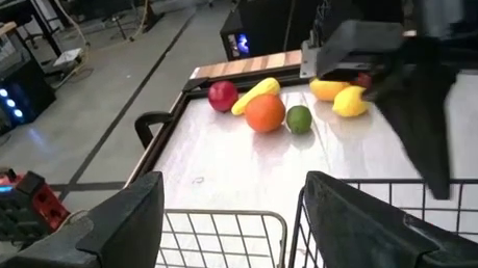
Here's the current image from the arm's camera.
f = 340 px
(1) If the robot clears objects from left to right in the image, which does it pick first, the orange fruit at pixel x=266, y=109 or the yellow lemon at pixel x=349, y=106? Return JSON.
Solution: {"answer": "the orange fruit"}
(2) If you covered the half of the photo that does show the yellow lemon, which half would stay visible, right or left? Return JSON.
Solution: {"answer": "left"}
